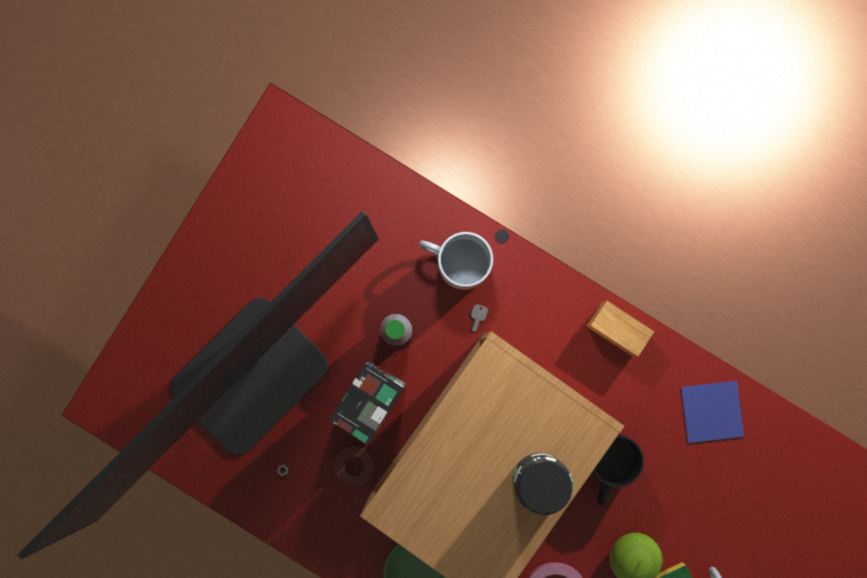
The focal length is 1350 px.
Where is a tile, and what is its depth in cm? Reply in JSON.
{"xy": [712, 412], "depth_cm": 218.1}
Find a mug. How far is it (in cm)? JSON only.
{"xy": [619, 466], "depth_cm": 217.6}
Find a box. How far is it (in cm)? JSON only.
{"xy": [368, 402], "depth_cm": 201.2}
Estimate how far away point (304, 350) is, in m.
2.179
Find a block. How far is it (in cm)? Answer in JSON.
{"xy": [619, 329], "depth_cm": 212.6}
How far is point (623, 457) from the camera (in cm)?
217.7
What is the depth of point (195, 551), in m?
2.793
